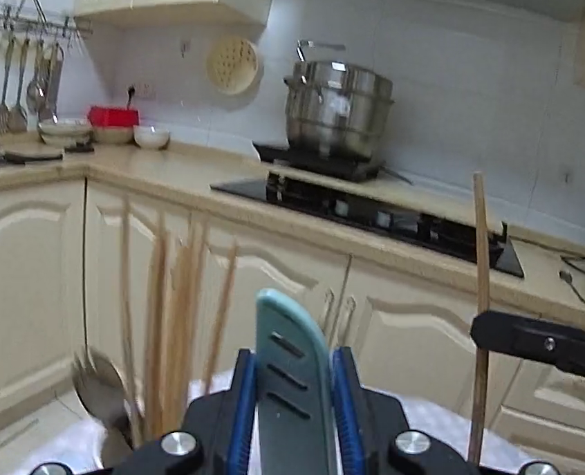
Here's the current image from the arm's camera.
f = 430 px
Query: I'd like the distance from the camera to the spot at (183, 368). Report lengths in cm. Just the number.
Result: 25.5
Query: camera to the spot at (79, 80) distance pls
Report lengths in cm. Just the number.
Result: 157.4
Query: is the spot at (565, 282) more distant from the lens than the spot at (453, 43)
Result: no
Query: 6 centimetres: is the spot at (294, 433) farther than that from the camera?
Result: yes
